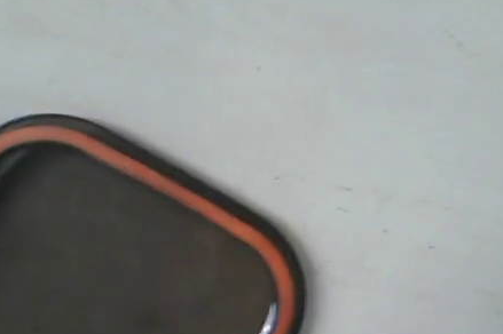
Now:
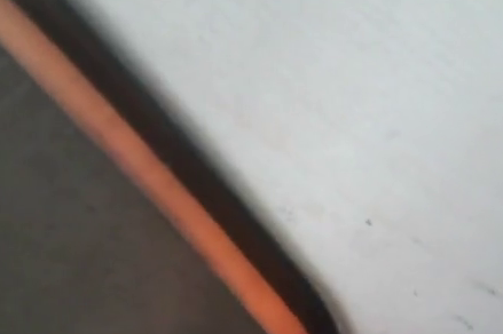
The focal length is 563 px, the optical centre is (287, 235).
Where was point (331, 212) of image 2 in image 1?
[259, 172]
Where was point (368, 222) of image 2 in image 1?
[277, 171]
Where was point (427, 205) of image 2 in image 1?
[300, 153]
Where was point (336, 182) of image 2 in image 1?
[255, 158]
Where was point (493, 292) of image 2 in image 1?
[348, 181]
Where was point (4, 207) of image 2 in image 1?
[118, 223]
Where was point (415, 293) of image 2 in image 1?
[313, 195]
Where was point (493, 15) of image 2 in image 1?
[290, 66]
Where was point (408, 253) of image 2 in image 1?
[301, 178]
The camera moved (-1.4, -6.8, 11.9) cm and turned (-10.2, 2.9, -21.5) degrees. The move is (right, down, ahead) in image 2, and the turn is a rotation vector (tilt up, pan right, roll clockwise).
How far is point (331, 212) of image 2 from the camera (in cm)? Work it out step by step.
Same point in image 1: (259, 172)
Lens distortion: small
With the camera's turn undone = (259, 172) rotated by (10.2, -2.9, 21.5) degrees = (275, 58)
Disparity in y = 58 - 212 = -154 px
Pixels from centre = 58 - 235 = -177 px
Depth = (focal length * move down - pixels from centre * move ahead) / disparity = (563 * (-6.8) - (-177) * 11.9) / (-154) = (-3828.4 - (-2106.3)) / (-154) = -1722.1 / (-154) = 11.2 cm
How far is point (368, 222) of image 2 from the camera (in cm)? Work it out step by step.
Same point in image 1: (277, 171)
Lens distortion: small
With the camera's turn undone = (277, 171) rotated by (10.2, -2.9, 21.5) degrees = (292, 64)
Disparity in y = 64 - 222 = -158 px
Pixels from centre = 64 - 235 = -171 px
Depth = (focal length * move down - pixels from centre * move ahead) / disparity = (563 * (-6.8) - (-171) * 11.9) / (-158) = (-3828.4 - (-2034.9)) / (-158) = -1793.5 / (-158) = 11.4 cm
